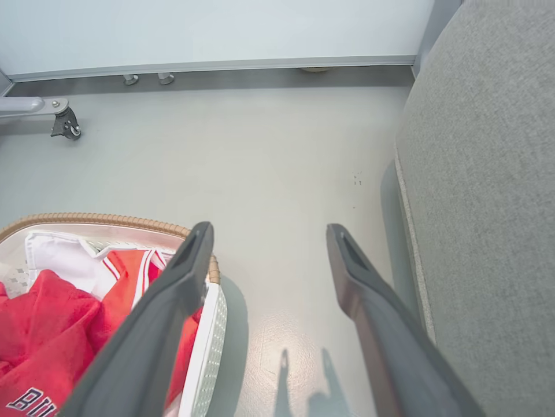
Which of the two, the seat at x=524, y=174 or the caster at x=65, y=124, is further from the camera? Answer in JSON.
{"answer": "caster"}

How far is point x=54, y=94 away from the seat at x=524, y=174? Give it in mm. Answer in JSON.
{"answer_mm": 936}

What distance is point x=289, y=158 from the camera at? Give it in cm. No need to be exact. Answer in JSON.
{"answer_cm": 53}

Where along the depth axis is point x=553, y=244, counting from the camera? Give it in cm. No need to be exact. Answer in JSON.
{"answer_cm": 15}

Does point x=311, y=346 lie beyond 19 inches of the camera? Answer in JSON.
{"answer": false}

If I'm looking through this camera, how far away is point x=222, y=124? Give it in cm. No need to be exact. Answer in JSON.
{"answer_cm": 60}

